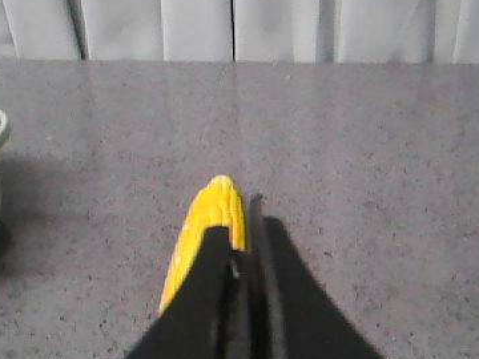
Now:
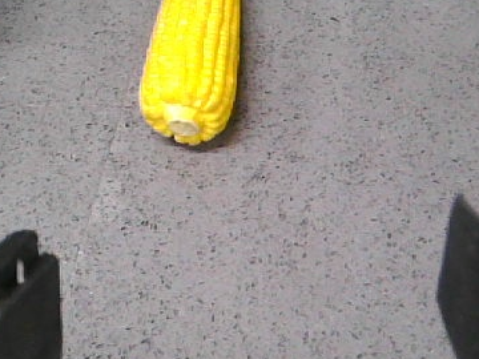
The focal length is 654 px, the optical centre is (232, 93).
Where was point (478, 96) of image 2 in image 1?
[456, 323]
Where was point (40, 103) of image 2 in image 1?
[67, 329]
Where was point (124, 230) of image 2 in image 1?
out of view
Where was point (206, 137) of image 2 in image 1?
out of view
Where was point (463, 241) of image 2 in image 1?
on the gripper
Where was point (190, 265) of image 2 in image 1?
out of view
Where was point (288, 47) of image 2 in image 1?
hidden
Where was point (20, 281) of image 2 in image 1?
on the gripper
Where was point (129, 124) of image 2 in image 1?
hidden
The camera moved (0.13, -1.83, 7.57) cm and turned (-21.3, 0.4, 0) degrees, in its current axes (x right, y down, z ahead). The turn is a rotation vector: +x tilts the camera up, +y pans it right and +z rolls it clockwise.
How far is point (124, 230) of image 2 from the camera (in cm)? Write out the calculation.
In image 1: out of view, so can't triangulate
Depth by eye ≈ 33.1 cm
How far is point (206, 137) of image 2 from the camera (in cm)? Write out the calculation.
In image 1: out of view, so can't triangulate
Depth by eye ≈ 35.1 cm
